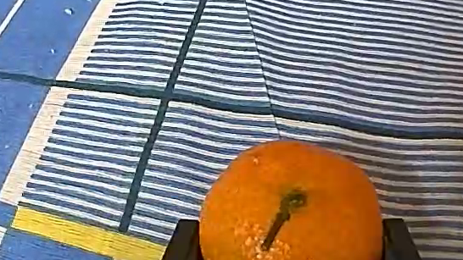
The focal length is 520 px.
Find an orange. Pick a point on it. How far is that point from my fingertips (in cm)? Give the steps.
Where the fingertips would meet: at (293, 239), depth: about 12.9 cm
Orange: at (292, 244), depth: about 9.5 cm
Ahead = object depth - fingertip depth = 9.5 - 12.9 = -3.4 cm
Right of the fingertips: about 0.0 cm
Down from the fingertips: about -0.9 cm
Straight-line distance = sqrt(ahead^2 + right^2 + down^2) = sqrt((-3.4)^2 + 0.0^2 + (-0.9)^2) = 3.5 cm
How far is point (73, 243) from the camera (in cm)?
12.2
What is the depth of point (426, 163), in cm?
13.5
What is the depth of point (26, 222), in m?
0.126
